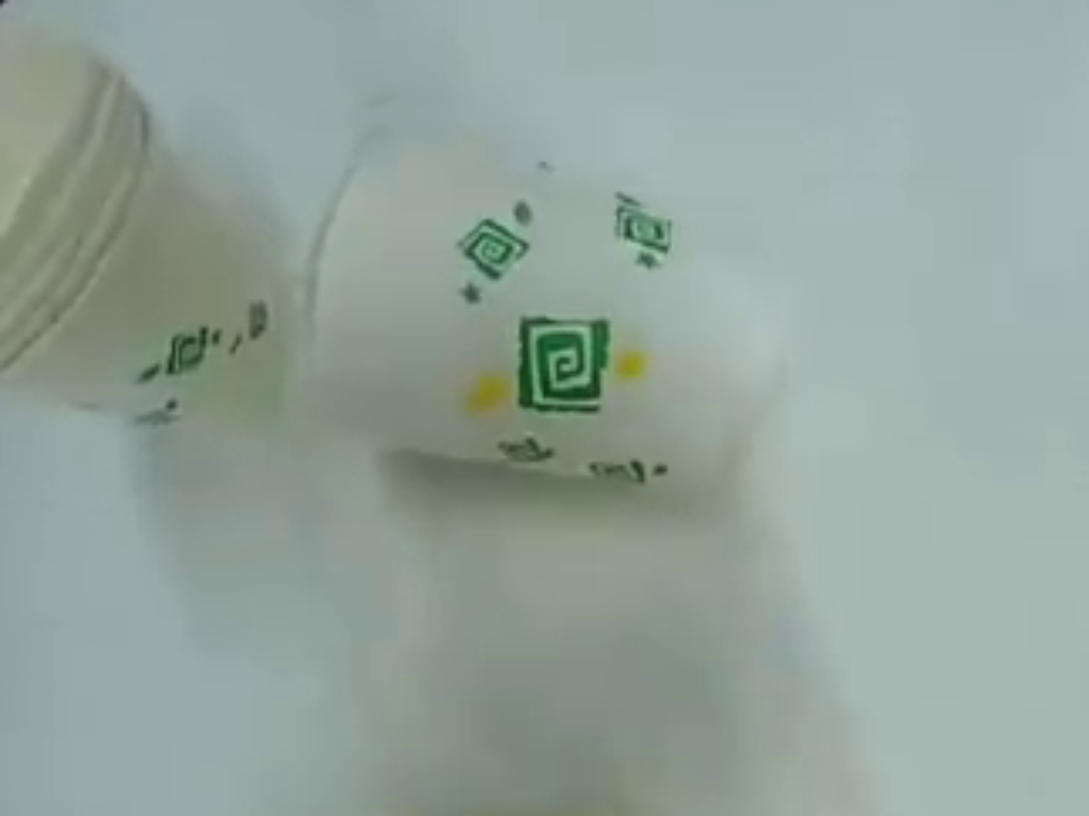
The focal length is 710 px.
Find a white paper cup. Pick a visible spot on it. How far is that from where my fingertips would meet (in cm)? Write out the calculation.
Where the fingertips would meet: pixel (515, 778), depth ≈ 12.8 cm
White paper cup: pixel (507, 315), depth ≈ 11.9 cm
Forward = object depth - fingertip depth = 11.9 - 12.8 = -0.9 cm
Right of the fingertips ≈ -0.2 cm
Down from the fingertips ≈ -8.6 cm
Straight-line distance = √(forward² + right² + down²) = √((-0.9)² + (-0.2)² + (-8.6)²) = 8.6 cm
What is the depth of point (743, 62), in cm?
18.2
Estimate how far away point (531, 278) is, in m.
0.118
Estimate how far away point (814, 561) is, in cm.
15.4
